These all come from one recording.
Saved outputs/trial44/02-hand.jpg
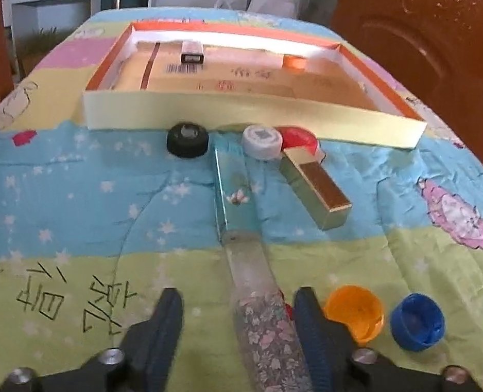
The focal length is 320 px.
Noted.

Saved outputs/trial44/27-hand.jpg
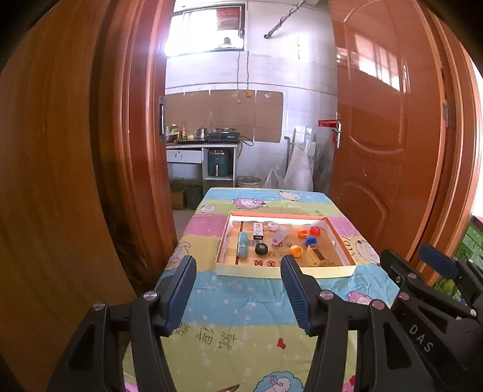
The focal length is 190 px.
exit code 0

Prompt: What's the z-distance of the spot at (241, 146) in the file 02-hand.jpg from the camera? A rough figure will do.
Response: 0.23 meters

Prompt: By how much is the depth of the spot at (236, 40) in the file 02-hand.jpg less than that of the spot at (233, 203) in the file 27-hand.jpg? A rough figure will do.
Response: 0.28 meters

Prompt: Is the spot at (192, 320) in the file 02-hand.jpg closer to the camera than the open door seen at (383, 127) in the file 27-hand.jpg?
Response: Yes

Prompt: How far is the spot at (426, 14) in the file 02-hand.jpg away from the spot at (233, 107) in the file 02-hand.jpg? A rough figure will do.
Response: 0.75 meters

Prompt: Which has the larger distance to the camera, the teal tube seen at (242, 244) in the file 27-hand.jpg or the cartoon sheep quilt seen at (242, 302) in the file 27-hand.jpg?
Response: The teal tube

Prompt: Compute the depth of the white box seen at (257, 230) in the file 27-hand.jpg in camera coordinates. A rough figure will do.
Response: 0.48 meters

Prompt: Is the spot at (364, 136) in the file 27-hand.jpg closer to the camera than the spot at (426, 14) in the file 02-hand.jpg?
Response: No

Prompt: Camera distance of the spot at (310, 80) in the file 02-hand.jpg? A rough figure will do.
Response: 0.34 meters

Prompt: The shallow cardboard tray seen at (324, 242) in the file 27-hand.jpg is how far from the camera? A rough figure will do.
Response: 0.46 meters

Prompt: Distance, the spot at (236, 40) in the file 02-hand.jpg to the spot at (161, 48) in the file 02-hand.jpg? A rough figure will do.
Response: 0.10 meters

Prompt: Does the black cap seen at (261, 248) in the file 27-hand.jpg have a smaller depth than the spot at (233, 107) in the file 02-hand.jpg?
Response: No

